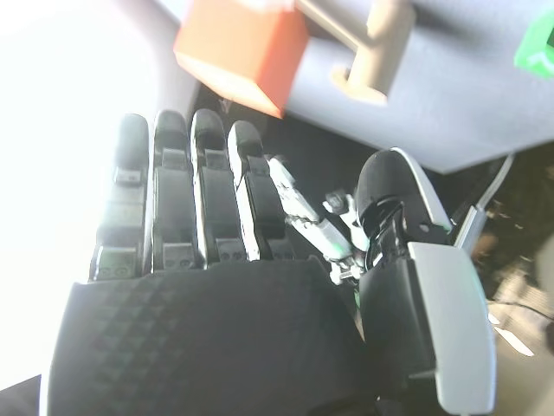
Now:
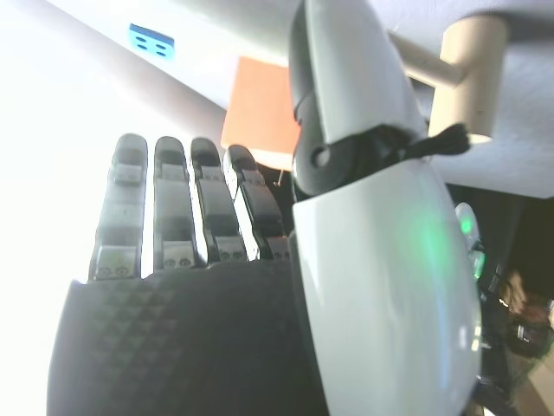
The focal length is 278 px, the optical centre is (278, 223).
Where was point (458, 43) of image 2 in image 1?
[380, 17]
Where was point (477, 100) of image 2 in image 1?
[383, 64]
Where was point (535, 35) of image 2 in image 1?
[434, 25]
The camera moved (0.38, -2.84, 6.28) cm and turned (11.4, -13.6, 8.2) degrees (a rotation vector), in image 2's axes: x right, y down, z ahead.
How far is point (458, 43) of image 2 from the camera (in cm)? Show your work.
Match in image 1: (380, 17)
Lens distortion: too large to triangulate
Depth by eye ≈ 16.0 cm
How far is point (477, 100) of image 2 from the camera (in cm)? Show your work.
Match in image 1: (383, 64)
Lens distortion: too large to triangulate
Depth by eye ≈ 15.9 cm
